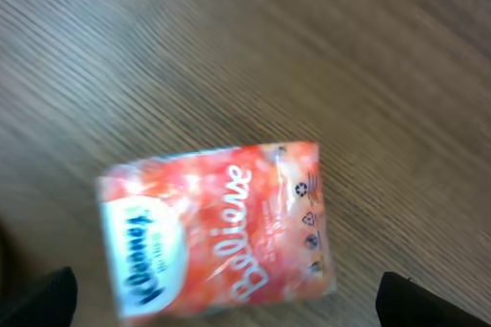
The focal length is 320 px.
longest extent of the colourful candy bag at column 213, row 214: 2.8 inches
gripper opening for the colourful candy bag at column 213, row 214: 2.0 inches
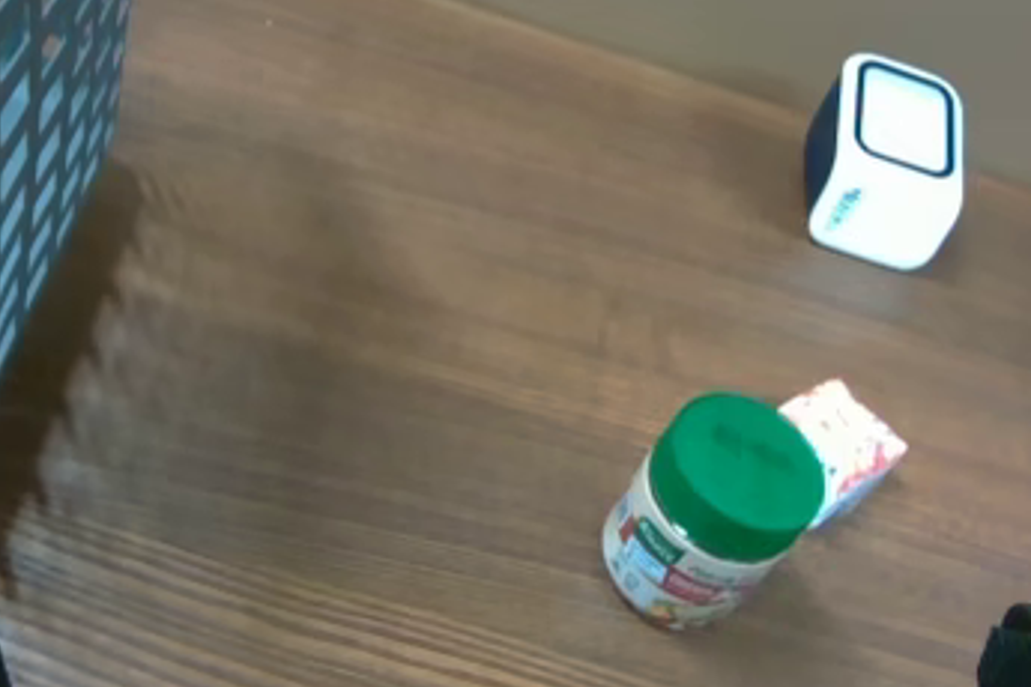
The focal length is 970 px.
longest extent of the jar at column 718, row 509: 4.0 inches
gripper opening for the jar at column 718, row 509: 2.5 inches
